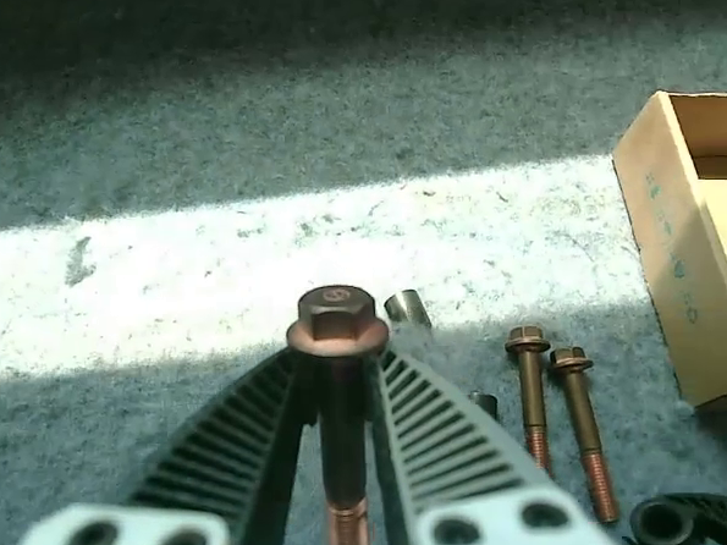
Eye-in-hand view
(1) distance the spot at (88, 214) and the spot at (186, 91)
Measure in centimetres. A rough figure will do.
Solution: Roughly 10 centimeters
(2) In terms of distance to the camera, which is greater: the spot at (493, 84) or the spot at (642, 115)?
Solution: The spot at (493, 84)
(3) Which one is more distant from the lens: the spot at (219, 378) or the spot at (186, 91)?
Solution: The spot at (186, 91)
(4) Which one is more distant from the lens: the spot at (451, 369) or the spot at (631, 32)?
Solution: The spot at (631, 32)
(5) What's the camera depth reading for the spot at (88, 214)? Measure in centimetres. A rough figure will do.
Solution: Roughly 30 centimeters
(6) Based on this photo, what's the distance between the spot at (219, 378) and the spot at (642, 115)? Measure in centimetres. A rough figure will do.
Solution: Roughly 26 centimeters
